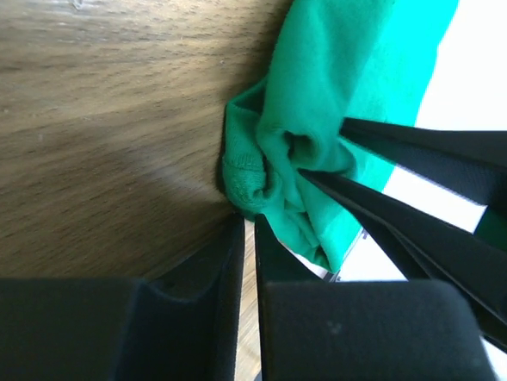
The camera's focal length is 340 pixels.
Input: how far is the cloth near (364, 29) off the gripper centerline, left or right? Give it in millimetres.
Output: right 39 millimetres
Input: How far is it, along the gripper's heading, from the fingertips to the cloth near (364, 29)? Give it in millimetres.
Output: ~25 millimetres
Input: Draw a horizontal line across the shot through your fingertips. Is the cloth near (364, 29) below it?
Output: no
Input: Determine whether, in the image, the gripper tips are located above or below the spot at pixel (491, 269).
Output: above
